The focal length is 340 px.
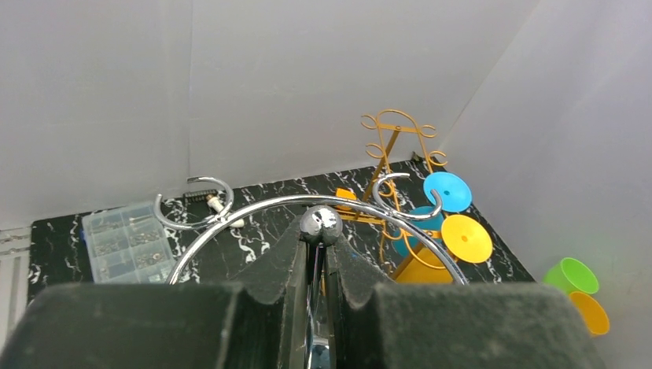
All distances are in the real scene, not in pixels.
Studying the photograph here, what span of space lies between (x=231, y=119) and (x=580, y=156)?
78.1 cm

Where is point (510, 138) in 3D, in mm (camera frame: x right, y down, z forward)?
(496, -123, 917)

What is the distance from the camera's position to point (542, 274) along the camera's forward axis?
899 mm

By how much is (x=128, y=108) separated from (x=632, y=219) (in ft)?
3.32

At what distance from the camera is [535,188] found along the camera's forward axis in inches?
34.54

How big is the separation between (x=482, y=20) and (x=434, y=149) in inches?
17.52

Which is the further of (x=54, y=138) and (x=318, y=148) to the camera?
(x=318, y=148)

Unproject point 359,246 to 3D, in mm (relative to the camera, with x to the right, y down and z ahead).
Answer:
(83, 153, 839)

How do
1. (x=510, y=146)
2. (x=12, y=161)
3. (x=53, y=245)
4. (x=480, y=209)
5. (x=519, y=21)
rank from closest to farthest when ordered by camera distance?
(x=12, y=161) < (x=53, y=245) < (x=519, y=21) < (x=510, y=146) < (x=480, y=209)

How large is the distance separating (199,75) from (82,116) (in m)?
0.20

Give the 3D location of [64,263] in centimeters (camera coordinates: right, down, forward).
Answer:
(-49.6, 15.1, 63.0)

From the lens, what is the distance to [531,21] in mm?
821

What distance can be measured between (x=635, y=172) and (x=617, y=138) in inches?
3.03

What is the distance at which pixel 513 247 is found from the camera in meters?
0.96

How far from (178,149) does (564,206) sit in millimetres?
898

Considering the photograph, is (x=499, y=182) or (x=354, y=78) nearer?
(x=354, y=78)

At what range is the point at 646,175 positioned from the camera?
67.8 centimetres

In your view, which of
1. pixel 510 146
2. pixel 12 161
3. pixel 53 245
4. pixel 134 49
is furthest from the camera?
pixel 510 146

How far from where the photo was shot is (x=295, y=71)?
67.7 cm

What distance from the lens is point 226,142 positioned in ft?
2.42

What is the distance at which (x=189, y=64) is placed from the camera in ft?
1.88

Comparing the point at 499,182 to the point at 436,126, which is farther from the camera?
the point at 436,126

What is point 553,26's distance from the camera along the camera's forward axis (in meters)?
0.78
